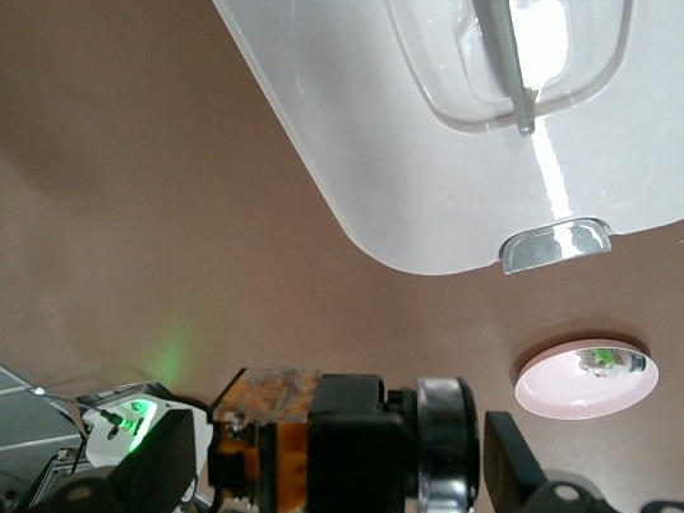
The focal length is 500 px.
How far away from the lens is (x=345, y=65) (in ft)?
0.744

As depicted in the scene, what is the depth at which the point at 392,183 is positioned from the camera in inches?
10.63

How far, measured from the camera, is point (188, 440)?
0.151 meters

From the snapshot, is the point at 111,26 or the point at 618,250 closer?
the point at 111,26

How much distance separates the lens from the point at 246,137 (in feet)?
1.415

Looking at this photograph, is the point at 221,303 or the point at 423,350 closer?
the point at 221,303

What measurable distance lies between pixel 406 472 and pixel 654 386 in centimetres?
64.4

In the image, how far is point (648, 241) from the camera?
48.0cm

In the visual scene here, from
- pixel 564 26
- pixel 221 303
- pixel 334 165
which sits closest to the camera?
pixel 564 26

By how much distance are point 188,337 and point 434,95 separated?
20.33 inches

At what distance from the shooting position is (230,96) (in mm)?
405

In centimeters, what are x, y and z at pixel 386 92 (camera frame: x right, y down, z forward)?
(2.1, -7.8, 23.4)

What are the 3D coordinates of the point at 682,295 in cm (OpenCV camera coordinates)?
(38.2, 4.4, 53.1)

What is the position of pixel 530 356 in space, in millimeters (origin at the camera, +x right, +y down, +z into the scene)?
(245, 131, 631)

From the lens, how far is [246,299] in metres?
0.588

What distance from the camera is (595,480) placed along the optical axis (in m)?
0.907

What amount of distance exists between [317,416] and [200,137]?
355mm

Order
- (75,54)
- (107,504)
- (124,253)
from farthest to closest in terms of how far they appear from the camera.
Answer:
1. (124,253)
2. (75,54)
3. (107,504)

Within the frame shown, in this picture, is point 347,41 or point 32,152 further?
point 32,152

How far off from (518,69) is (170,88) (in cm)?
30.7

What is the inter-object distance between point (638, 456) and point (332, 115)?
88.3cm

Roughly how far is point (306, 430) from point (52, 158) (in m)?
0.441

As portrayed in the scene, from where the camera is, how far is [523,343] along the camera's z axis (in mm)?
614
